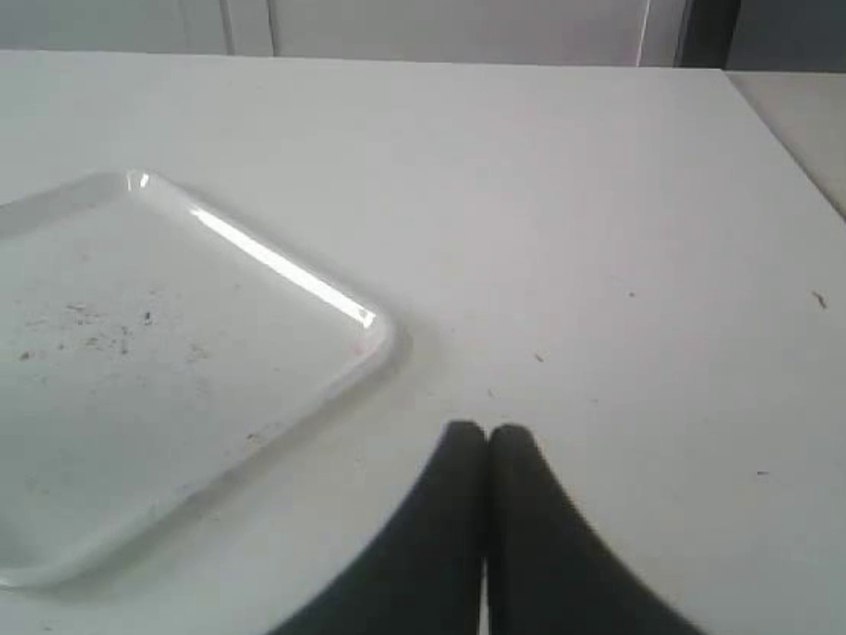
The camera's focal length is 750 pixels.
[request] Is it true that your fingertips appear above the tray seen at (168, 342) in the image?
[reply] No.
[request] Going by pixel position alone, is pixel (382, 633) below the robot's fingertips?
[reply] Yes.
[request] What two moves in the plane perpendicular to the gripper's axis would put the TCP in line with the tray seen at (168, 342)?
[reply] To center the tray seen at (168, 342) on the tool axis, the gripper moves 15.1 centimetres left and 8.5 centimetres down.
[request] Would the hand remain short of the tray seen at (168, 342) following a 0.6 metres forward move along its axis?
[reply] No.
